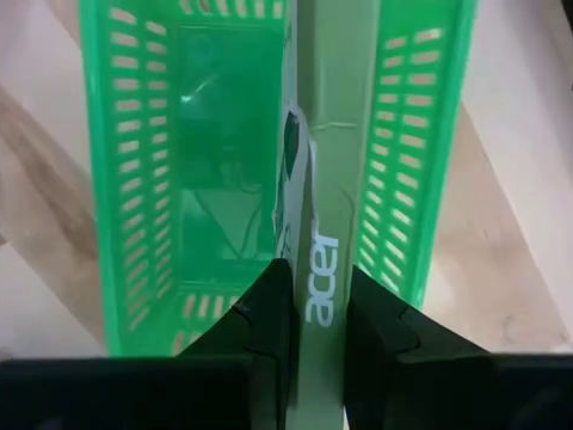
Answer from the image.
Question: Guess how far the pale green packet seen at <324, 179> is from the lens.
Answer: roughly 71 mm

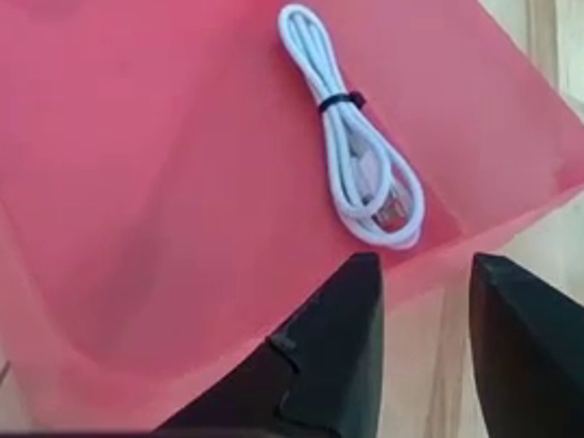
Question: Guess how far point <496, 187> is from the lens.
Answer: roughly 267 mm

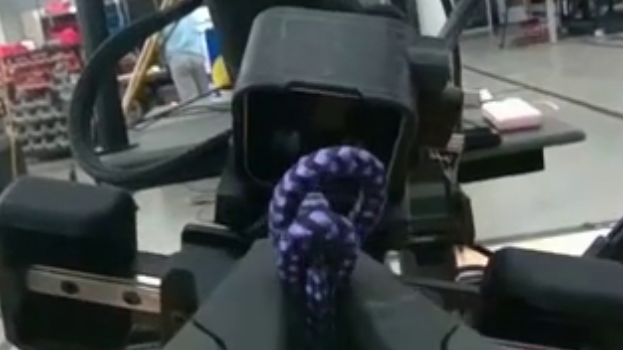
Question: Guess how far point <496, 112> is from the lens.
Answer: roughly 1117 mm

